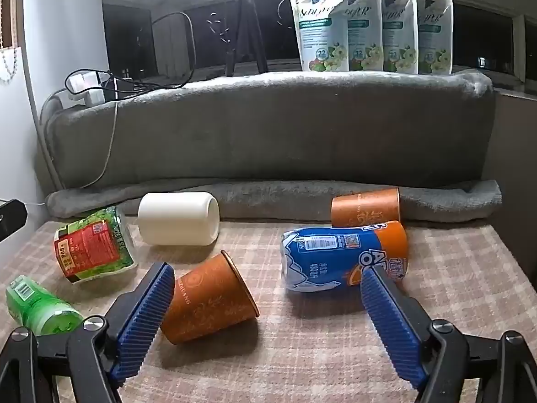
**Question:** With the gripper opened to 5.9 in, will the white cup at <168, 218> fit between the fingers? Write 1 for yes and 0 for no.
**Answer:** 1

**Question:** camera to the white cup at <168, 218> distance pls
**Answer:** Maybe 34.6 cm.

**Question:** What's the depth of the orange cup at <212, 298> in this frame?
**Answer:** Maybe 22.3 cm.

